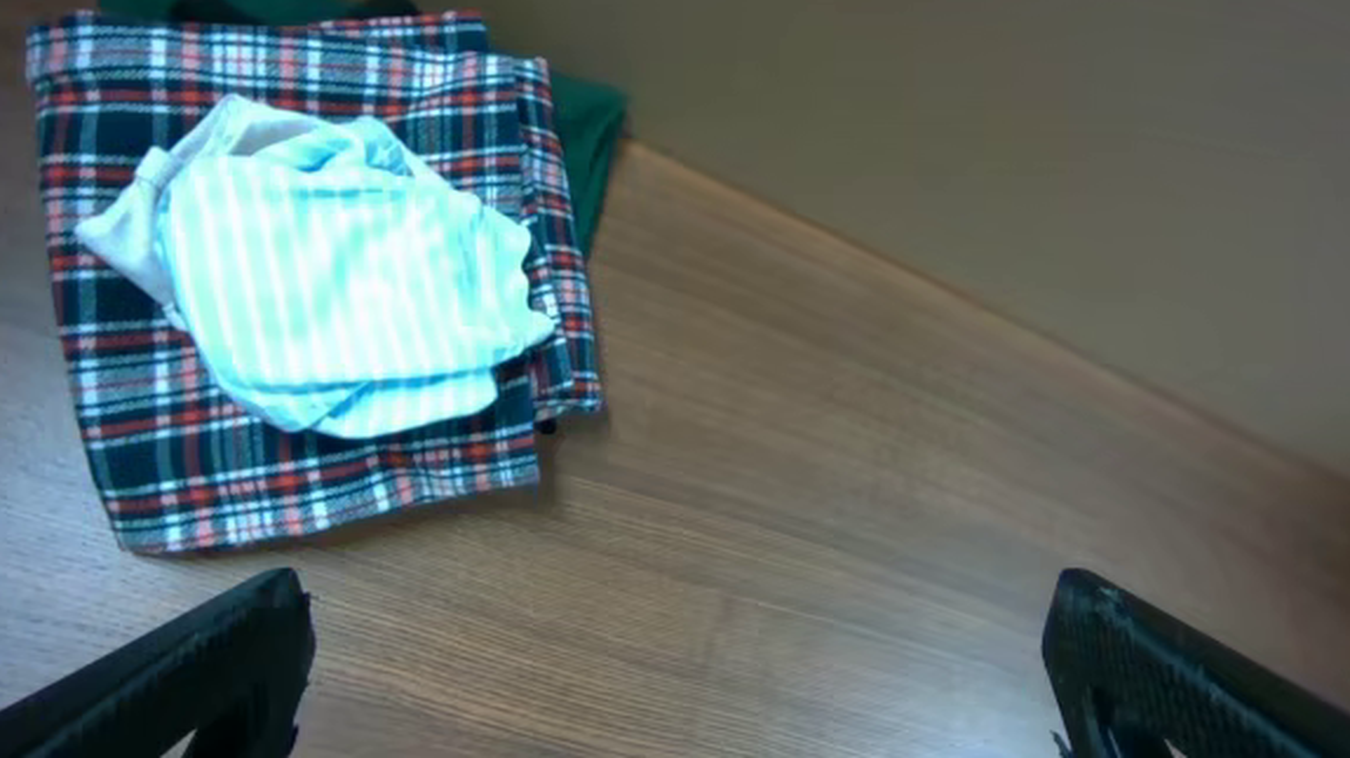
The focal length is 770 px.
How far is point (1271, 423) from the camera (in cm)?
65.4
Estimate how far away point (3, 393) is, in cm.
35.9
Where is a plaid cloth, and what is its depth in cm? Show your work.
Position in the image: (210, 479)
Edges: (276, 29), (357, 517)
Apparent size = sqrt((357 - 276)^2 + (517 - 29)^2) = 495 px
True size ≈ 23.5 cm
Depth = focal length * true size / apparent size = 770 * 23.5 / 495 = 36.6 cm
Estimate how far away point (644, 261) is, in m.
0.513
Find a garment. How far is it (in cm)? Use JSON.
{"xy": [332, 266], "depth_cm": 31.4}
